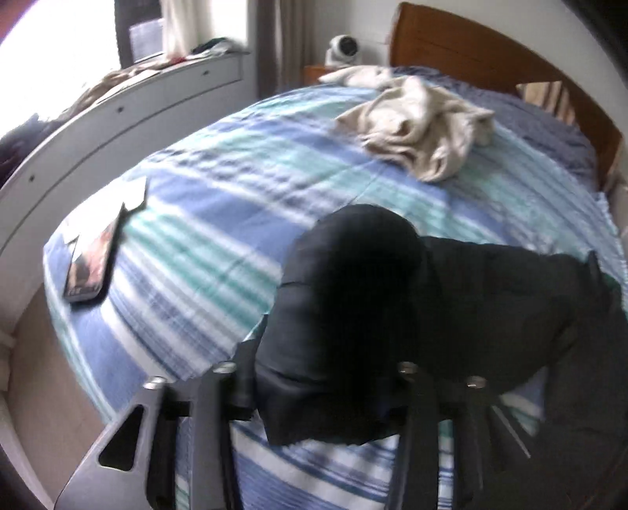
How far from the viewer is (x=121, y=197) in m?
0.283

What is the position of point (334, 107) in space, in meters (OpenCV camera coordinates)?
(0.056, -0.369, 0.495)

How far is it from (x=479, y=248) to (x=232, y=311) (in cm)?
27.8

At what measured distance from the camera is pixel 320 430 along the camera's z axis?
0.251 feet

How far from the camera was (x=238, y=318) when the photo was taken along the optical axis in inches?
7.71

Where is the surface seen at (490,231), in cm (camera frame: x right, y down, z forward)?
(26.6, -4.4, 28.5)

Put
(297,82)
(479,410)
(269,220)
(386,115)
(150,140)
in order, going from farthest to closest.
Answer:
(297,82) > (150,140) > (386,115) > (269,220) > (479,410)

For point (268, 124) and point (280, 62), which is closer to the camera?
point (268, 124)

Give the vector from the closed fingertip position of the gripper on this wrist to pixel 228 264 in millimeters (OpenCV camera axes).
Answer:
(-81, -32, 96)

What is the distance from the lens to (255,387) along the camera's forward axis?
0.248 feet

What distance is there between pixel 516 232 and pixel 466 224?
0.131 metres

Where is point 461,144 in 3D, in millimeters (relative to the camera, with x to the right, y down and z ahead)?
(310, -240, 388)

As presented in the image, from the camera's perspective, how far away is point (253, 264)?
0.752 feet

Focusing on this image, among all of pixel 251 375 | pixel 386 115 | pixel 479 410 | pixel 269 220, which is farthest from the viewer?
pixel 386 115

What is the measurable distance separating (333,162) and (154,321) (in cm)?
31.0

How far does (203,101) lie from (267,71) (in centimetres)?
59.8

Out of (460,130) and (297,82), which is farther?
(297,82)

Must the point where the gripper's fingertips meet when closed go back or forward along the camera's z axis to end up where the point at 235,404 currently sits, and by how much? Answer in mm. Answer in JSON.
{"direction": "back", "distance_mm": 66}

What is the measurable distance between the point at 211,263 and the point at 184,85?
1.523 m

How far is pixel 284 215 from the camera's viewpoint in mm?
268

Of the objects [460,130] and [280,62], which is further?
[280,62]

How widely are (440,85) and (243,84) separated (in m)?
1.360

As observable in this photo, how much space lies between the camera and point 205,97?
4.035 ft

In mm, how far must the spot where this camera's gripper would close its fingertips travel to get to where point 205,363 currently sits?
106

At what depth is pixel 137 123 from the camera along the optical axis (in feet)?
3.130

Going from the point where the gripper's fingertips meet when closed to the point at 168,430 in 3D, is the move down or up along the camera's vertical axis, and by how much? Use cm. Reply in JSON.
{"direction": "down", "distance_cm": 1.8}

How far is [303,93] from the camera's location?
57.1 cm
